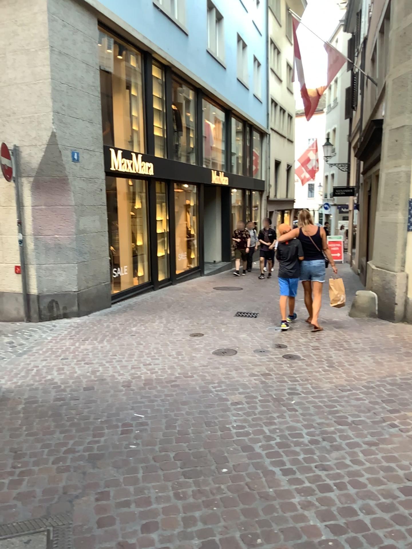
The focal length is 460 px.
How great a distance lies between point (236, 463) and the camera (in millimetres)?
2656

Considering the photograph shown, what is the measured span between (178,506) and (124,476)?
1.37 feet

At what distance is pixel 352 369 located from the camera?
441cm

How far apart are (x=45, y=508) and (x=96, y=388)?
5.57 feet

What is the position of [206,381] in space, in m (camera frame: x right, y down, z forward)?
(0.01, 1.02, 4.11)

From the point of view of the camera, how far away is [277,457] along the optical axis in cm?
273

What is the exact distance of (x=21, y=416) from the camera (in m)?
3.38

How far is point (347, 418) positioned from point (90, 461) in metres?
1.80

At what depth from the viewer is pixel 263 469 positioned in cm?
258

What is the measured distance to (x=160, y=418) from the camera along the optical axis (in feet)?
10.9

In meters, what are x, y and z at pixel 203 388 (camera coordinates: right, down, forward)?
(-0.01, 1.04, 3.94)

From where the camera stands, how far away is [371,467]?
2.60 m

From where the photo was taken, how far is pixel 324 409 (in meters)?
3.44

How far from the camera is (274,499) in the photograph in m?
2.30

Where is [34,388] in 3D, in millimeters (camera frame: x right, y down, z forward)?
(-1490, 1045, 3975)
